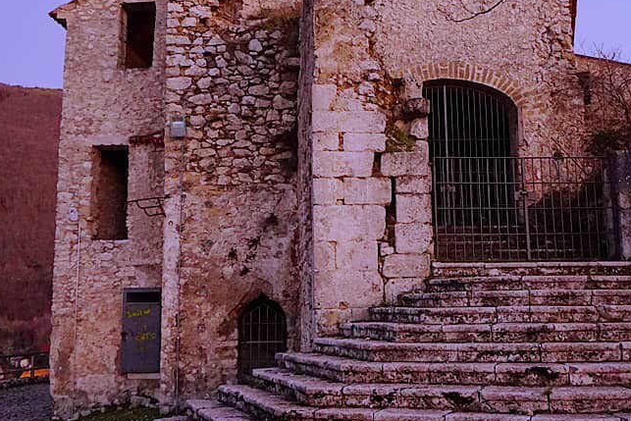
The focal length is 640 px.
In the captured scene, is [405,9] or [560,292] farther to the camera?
[405,9]

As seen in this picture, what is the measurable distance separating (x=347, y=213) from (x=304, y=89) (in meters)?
2.27

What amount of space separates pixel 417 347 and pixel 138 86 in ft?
28.3

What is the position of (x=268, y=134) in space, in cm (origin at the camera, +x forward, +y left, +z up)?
(998, 72, 117)

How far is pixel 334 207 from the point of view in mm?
7310

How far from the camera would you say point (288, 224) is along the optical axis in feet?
32.2

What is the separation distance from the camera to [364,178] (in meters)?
7.40

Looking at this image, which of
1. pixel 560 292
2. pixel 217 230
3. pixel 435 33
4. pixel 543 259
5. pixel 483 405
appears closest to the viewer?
pixel 483 405

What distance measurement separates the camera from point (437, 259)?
8.48 m

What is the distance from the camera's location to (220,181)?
997 centimetres

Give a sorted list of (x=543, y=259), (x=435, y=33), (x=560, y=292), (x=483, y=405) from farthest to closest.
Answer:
(x=435, y=33), (x=543, y=259), (x=560, y=292), (x=483, y=405)

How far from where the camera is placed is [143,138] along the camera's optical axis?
1181 cm

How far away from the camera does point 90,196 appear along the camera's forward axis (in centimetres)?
1184

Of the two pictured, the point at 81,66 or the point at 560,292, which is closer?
the point at 560,292

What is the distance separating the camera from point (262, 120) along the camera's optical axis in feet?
32.9

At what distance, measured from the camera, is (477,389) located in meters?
4.73

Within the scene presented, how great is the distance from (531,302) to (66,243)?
28.0ft

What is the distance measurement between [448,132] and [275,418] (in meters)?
7.60

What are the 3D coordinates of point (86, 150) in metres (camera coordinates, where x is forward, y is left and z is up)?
(12.01, 4.15, 1.10)

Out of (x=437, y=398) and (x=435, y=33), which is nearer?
(x=437, y=398)

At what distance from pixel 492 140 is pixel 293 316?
489cm

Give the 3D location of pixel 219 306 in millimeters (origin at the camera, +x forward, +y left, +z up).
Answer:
(9770, 1428, -1440)

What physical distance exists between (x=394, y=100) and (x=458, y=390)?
4.17 meters
